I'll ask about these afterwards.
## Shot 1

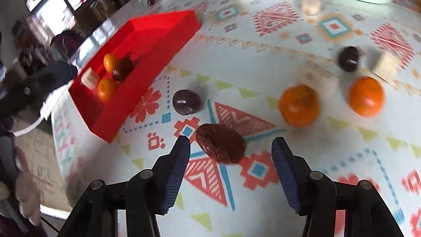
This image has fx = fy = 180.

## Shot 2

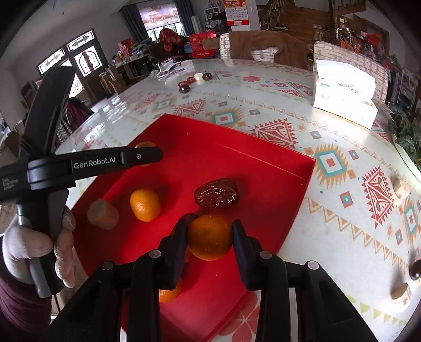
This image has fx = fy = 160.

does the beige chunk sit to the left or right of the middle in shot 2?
Left.
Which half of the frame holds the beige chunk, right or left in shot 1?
Right.
